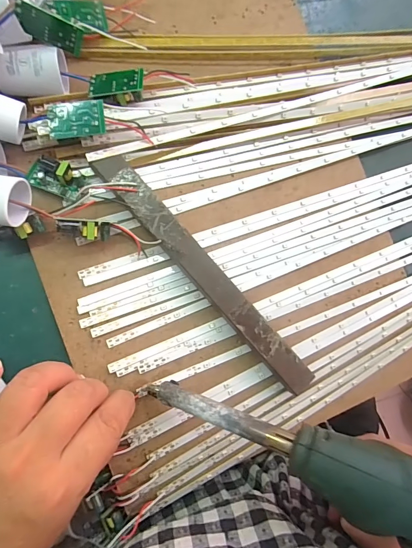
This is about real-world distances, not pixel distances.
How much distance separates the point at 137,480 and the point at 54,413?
9.3cm

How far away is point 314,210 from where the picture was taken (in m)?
0.273

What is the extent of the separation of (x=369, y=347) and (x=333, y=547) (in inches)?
5.30

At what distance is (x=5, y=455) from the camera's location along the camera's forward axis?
0.548 feet

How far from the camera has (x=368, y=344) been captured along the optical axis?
26.7 cm

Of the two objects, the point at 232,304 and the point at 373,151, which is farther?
the point at 373,151

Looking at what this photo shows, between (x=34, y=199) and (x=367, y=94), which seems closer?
(x=34, y=199)

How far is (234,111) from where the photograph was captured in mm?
258

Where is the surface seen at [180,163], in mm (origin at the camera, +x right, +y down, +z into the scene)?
(-19, -83, 258)

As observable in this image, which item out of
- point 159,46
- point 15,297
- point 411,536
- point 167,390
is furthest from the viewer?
point 159,46

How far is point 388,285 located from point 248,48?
0.218 m

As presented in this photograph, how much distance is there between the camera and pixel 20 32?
21.3cm

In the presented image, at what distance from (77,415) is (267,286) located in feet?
0.507

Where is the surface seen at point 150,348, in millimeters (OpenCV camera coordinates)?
(-39, 52, 241)

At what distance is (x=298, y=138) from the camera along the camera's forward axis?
27.5 cm

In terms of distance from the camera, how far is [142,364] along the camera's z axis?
238 millimetres

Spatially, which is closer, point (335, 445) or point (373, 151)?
point (335, 445)

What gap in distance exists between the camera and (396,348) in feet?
0.881

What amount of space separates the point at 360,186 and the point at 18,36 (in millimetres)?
264

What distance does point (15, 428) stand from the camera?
0.173 metres

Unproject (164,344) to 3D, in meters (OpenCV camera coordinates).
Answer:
(-0.030, 0.050, 0.243)

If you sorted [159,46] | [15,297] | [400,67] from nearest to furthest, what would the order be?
[15,297], [159,46], [400,67]

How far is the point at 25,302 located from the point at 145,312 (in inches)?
3.21
